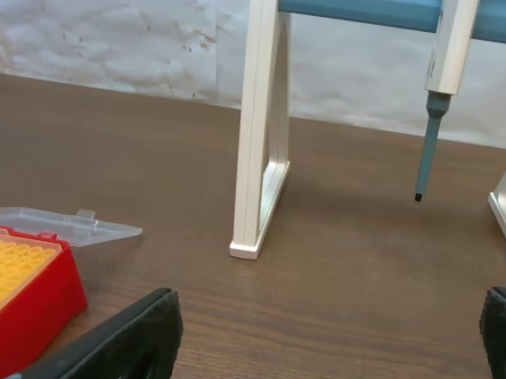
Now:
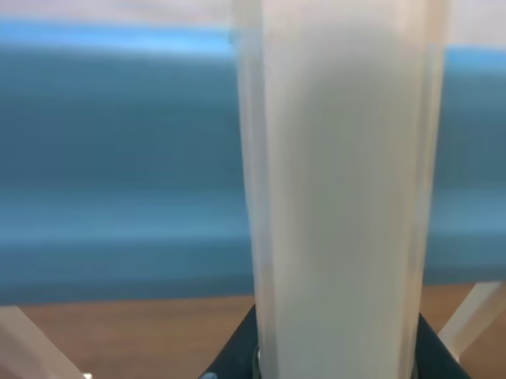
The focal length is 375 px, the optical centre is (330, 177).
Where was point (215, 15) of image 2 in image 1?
out of view
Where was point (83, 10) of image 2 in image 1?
out of view
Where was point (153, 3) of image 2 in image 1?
out of view
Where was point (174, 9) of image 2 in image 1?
out of view
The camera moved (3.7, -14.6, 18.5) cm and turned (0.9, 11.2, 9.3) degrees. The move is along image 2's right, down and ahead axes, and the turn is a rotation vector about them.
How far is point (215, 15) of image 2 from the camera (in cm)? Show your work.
Same point in image 1: out of view, so can't triangulate
Depth ≈ 33.7 cm
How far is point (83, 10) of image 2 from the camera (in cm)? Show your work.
Same point in image 1: out of view, so can't triangulate
Depth ≈ 31.9 cm
